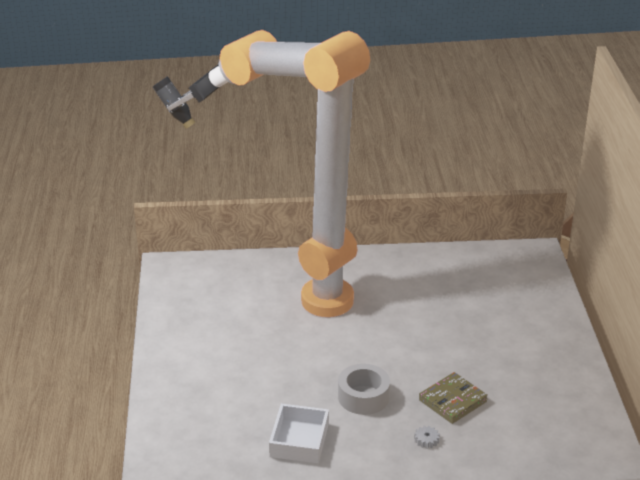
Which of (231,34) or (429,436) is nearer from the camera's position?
(429,436)

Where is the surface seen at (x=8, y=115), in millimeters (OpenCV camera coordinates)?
(-1279, -511, 5062)

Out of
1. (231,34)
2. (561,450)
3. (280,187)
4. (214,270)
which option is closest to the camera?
(561,450)

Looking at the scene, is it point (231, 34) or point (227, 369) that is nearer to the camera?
point (227, 369)

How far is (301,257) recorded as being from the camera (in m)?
2.859

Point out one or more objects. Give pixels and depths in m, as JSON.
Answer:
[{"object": "tray", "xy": [299, 433], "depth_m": 2.575}, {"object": "box", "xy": [453, 397], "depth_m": 2.640}]

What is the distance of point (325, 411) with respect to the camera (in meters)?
2.578

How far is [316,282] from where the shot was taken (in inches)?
113.71

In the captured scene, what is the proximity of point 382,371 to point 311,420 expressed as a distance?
0.636ft

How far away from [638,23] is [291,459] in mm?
3850

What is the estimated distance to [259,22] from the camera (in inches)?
215.18

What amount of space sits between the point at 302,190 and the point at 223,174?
32.2 cm

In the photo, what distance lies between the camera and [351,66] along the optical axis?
2544mm

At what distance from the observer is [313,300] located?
2900mm

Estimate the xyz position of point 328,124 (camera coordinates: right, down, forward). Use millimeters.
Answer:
(18, -246, 2628)

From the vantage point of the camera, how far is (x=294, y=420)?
102.67 inches

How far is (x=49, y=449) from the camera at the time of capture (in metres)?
3.462

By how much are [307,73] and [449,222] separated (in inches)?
28.51
